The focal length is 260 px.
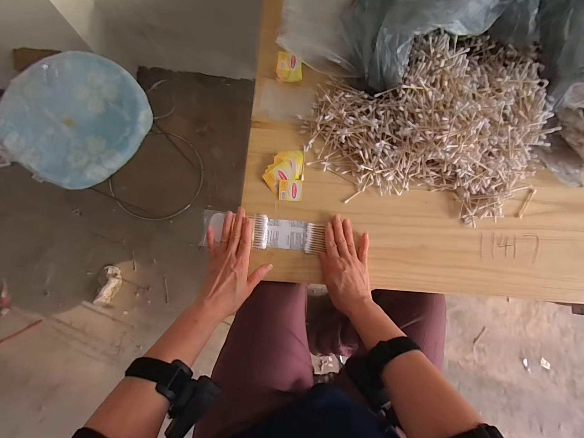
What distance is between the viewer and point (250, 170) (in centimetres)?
49.1

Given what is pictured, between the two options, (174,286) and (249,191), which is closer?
(249,191)

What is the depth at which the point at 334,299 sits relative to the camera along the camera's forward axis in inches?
16.63

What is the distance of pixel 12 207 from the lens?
91.1 cm

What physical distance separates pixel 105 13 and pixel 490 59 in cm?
99.8

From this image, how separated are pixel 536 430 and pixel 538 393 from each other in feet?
0.377

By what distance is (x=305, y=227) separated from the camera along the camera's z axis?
48.2 cm

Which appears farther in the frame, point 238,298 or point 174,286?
point 174,286

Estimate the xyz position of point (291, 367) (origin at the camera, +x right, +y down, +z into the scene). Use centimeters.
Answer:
(-0.1, 24.2, 42.4)

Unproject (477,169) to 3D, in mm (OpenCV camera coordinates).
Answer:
(337, -91, 473)

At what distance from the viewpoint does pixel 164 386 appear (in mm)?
290

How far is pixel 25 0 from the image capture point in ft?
3.105

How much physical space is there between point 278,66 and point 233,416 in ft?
1.935

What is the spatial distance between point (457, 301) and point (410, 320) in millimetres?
584

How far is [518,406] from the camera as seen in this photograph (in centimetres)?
89.5

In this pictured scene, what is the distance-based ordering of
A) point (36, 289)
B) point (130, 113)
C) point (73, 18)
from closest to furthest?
point (130, 113), point (73, 18), point (36, 289)

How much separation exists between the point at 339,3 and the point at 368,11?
8.5 centimetres

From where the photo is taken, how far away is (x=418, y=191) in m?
0.504

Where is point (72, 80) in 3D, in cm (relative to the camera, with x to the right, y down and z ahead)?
(-48.5, -30.5, 57.4)

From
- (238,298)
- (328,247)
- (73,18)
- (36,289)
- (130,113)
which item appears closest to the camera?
(238,298)

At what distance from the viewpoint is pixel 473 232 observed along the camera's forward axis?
494 millimetres

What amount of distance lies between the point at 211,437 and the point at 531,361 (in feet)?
3.685

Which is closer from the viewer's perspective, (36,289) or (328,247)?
(328,247)
